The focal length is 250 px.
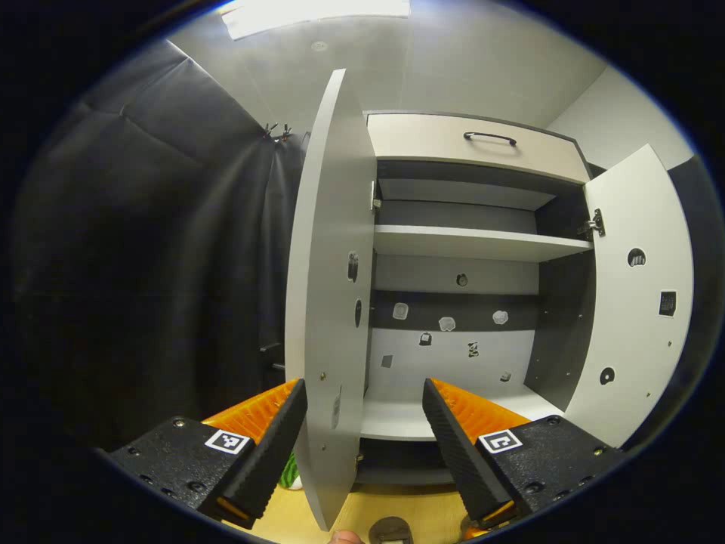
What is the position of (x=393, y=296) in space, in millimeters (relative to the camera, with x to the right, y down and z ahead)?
(87, 77, 663)

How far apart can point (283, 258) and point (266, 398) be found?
0.737 metres

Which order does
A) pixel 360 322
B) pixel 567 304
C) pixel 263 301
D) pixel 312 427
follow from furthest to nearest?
1. pixel 263 301
2. pixel 567 304
3. pixel 360 322
4. pixel 312 427

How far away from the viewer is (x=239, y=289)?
708mm

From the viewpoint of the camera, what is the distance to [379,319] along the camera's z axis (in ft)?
2.171

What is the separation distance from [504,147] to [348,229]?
42.7 centimetres

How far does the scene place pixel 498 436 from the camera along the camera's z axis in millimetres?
61

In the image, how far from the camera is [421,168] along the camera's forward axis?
1.510 feet

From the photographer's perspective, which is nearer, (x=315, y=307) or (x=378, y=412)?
(x=315, y=307)

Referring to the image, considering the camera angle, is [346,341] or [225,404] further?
[225,404]

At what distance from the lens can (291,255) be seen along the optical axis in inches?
6.42

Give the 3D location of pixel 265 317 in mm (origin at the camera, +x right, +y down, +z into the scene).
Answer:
(-337, 178, 775)

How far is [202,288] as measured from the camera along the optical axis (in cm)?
56.5

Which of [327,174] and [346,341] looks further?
[346,341]

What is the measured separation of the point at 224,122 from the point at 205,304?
663 mm

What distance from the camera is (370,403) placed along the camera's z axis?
519 mm

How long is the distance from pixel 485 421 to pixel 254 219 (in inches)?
34.36

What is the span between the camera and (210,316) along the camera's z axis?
0.586 metres

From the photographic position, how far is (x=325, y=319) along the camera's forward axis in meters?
0.194

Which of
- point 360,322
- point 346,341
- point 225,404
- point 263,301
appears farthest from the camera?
point 263,301

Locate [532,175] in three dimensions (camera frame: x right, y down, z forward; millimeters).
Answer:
(366, -240, 387)

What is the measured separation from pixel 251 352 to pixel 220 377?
0.175 m

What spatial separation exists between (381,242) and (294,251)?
14.85 inches
